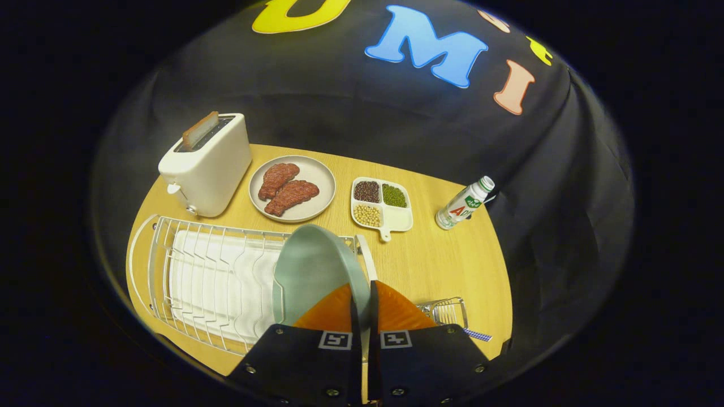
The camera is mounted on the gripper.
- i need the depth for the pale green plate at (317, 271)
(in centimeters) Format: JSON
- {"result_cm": 19.5}
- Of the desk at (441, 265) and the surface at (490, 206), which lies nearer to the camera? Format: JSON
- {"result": "desk at (441, 265)"}
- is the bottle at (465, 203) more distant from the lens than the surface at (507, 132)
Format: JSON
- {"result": false}
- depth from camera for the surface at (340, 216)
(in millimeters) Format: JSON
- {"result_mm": 418}
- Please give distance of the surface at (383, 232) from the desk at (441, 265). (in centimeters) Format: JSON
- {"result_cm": 17.6}
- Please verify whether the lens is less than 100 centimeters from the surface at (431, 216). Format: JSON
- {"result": true}
